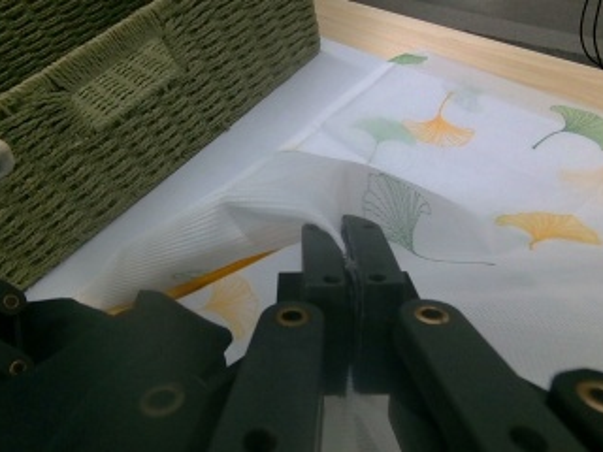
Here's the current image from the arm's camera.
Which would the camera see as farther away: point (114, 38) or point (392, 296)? Point (114, 38).
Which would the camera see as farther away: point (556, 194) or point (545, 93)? Point (545, 93).
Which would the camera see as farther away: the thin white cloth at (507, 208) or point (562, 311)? The thin white cloth at (507, 208).
